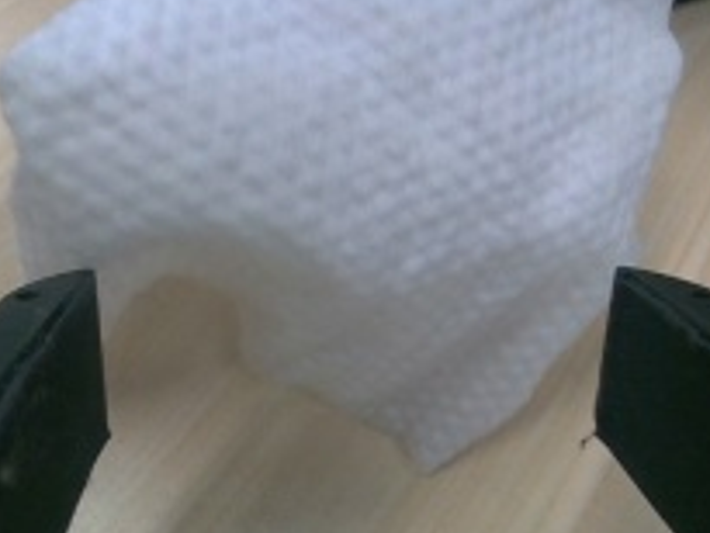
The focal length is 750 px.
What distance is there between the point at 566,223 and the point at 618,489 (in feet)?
0.207

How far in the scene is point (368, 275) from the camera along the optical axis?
0.092 metres

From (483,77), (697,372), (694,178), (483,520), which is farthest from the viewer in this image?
(694,178)

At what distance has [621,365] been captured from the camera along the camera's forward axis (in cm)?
8.9

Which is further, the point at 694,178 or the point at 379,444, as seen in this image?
the point at 694,178

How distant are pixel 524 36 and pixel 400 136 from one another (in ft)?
0.081

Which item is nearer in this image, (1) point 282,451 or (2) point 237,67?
(2) point 237,67

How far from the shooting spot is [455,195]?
9.4 centimetres

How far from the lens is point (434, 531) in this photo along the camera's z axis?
133 mm

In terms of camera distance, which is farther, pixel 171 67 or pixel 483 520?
pixel 483 520

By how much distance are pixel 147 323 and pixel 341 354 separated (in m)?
0.061

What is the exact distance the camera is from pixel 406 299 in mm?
96

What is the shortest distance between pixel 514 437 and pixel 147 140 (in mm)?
95

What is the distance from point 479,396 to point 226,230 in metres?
0.056

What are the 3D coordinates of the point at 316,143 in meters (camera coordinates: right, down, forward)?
(-0.005, -0.014, 0.085)

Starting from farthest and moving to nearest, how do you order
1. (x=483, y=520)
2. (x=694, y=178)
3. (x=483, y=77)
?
(x=694, y=178), (x=483, y=520), (x=483, y=77)

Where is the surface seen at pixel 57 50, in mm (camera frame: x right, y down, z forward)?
(-31, -23, 75)

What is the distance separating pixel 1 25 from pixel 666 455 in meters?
0.187

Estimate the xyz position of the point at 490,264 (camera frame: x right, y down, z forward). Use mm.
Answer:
(17, 0, 99)

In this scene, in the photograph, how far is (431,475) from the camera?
13.8 cm

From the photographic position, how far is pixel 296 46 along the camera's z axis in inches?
3.30

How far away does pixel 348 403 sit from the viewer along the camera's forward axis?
0.461 ft

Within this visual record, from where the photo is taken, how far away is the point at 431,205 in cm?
9.3
